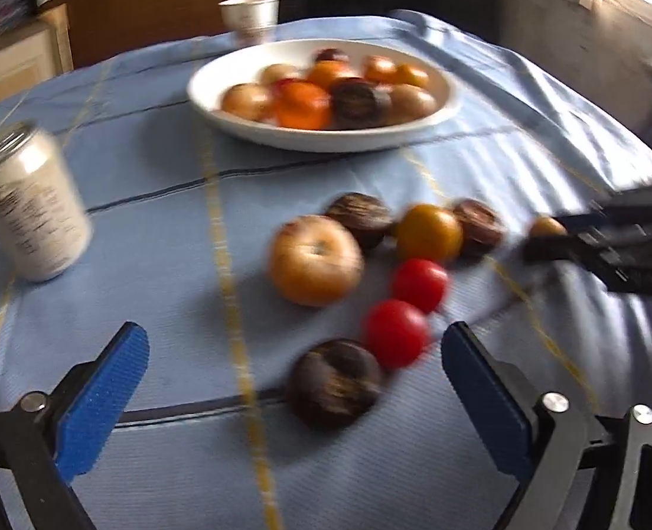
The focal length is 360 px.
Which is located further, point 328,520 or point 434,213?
point 434,213

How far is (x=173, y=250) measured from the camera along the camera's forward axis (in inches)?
8.21

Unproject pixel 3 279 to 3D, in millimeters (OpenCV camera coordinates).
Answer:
(-224, 18, 181)

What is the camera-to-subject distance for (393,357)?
151 mm

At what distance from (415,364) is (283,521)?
0.09m

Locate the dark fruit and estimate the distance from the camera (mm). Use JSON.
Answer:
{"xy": [336, 390], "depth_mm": 139}

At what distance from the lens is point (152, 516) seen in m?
0.11

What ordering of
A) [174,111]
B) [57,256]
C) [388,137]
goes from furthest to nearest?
[174,111] → [388,137] → [57,256]

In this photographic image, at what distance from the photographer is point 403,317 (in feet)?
0.51

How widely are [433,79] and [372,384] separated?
1.058 ft

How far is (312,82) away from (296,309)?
21.7cm

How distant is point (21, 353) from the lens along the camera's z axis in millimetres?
151

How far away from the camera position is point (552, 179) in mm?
274

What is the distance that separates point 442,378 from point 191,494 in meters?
0.12

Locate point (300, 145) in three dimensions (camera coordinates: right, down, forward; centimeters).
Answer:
(-1.7, -8.4, 24.5)

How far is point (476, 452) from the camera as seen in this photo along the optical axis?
5.34 inches

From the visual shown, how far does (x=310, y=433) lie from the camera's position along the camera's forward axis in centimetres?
14.4

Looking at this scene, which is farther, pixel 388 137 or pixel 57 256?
pixel 388 137
